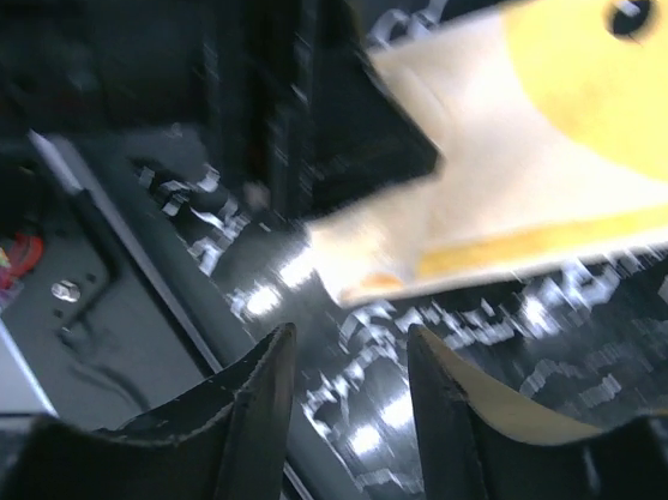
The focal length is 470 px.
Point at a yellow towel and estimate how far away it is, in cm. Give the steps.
Pixel: (575, 104)
Edges: (501, 7), (551, 266)
Size in pixels = √((551 - 501)² + (266 - 7)²) = 264 px
Physical size ≈ 13.9 cm
Distance from the camera = focal length · physical size / size in pixels = 470 · 13.9 / 264 = 24.7 cm
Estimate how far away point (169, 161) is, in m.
0.310
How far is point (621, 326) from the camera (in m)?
0.233
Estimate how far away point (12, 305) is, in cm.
34.7
